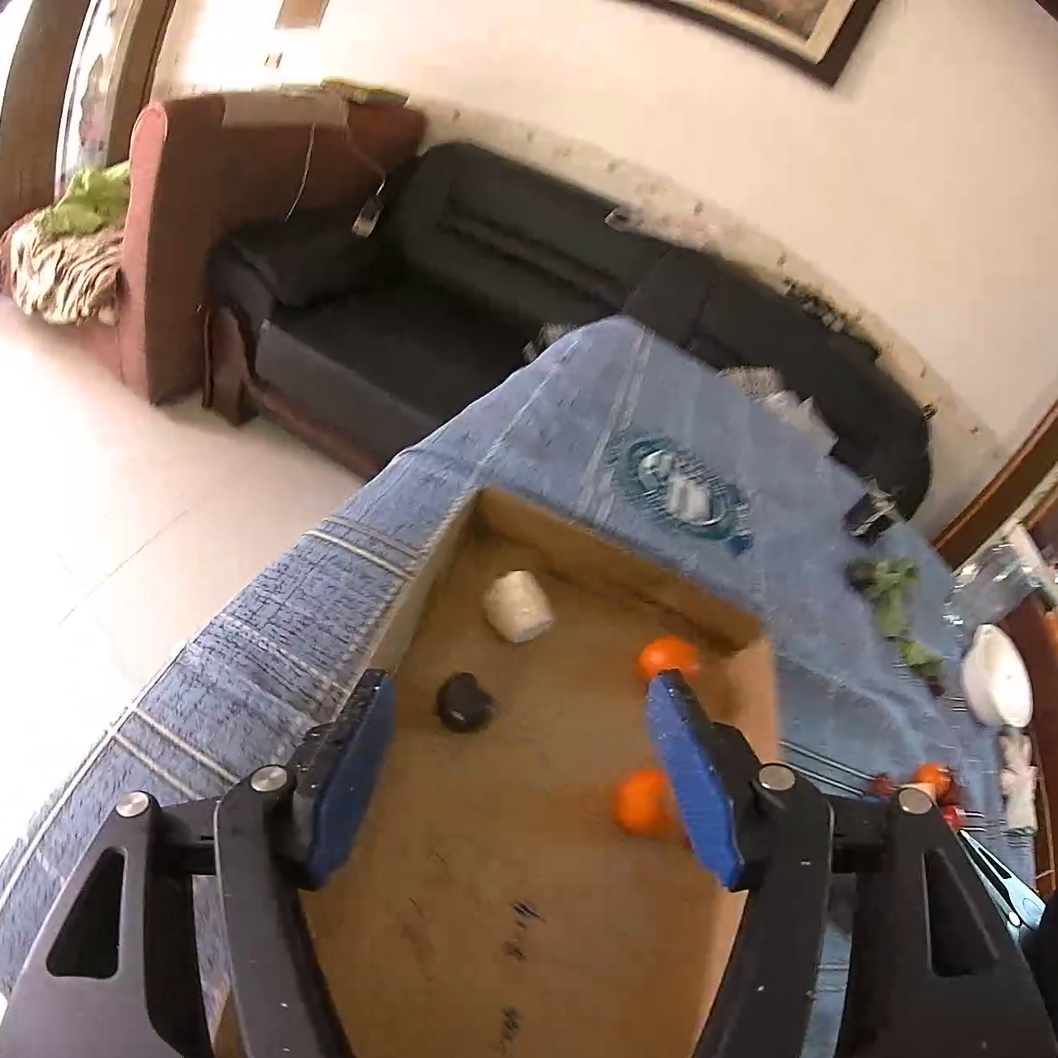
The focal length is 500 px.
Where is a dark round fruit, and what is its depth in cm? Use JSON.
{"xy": [465, 706], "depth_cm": 21.0}
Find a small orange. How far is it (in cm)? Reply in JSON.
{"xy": [669, 652], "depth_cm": 26.5}
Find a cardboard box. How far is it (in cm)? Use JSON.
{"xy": [492, 916], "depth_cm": 16.4}
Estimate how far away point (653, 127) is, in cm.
108.4
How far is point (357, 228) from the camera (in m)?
1.196
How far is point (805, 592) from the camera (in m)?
0.408
